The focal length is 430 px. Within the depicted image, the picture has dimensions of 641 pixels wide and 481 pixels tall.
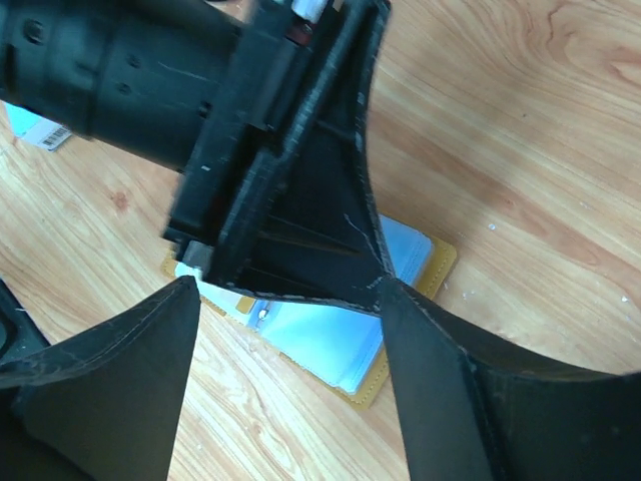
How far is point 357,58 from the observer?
0.123m

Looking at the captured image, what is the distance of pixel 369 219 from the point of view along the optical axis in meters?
0.155

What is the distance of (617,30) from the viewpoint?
23.8 centimetres

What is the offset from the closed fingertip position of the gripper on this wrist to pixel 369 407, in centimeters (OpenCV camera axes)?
(4.3, 7.5, 9.2)

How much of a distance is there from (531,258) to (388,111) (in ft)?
0.380

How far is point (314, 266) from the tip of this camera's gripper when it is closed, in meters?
0.020

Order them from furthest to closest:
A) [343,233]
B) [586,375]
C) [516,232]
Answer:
[516,232] > [343,233] > [586,375]

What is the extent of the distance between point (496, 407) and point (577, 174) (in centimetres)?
20.6

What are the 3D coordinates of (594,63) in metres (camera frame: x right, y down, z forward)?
(0.146, -0.095, 0.239)

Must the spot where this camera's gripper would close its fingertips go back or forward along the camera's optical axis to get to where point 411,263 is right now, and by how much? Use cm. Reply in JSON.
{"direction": "forward", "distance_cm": 8.4}

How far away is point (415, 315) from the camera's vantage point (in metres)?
0.109

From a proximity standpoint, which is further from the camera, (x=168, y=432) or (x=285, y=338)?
(x=285, y=338)

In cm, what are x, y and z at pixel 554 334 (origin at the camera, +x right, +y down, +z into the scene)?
(11.7, 4.7, 22.4)

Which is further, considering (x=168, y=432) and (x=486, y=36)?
(x=486, y=36)

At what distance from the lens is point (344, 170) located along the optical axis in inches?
5.64

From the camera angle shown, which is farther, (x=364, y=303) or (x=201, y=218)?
(x=364, y=303)

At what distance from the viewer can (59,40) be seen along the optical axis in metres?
0.110

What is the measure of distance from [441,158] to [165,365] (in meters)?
0.196

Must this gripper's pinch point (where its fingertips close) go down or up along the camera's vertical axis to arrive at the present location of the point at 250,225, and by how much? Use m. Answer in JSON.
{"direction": "up", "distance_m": 0.022}

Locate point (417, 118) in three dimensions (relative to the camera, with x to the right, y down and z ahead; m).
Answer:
(0.057, -0.072, 0.259)

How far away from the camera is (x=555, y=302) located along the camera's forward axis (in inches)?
8.88

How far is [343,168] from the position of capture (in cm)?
14.3

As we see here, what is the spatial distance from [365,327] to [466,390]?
0.160 meters

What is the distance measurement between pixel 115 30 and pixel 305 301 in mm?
106

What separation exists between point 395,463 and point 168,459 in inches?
6.20

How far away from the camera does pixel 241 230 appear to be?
0.428 ft

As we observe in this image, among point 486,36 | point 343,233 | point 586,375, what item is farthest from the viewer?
point 486,36
